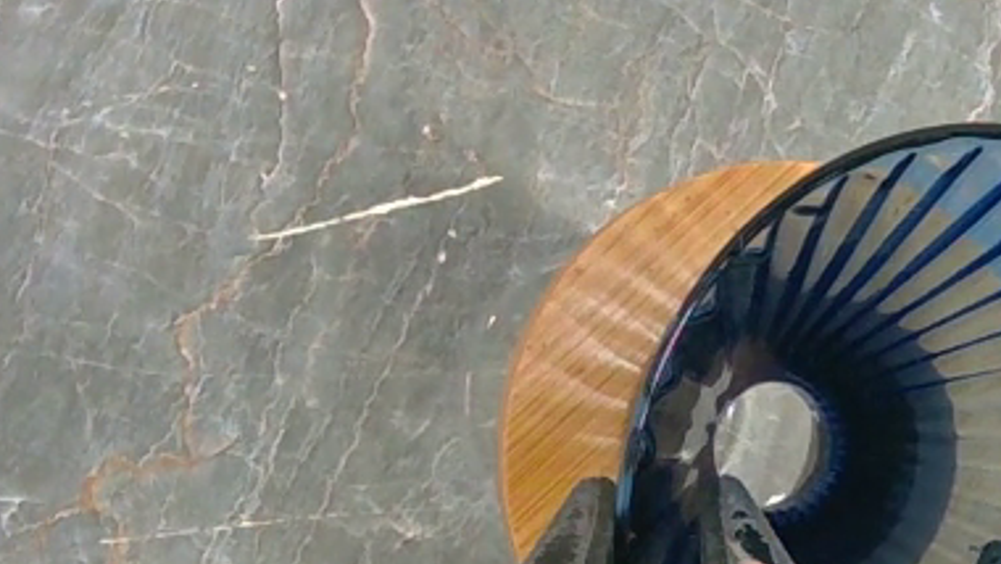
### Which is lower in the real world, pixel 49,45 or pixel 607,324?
Pixel 49,45.

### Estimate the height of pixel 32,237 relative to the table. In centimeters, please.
0.0 centimetres.

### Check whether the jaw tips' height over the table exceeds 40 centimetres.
No.

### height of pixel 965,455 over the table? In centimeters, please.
14.9 centimetres.

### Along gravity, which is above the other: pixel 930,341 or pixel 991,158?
Pixel 991,158.

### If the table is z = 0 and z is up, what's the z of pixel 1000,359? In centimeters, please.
15.4 centimetres.

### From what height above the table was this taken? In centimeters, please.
32.6 centimetres.

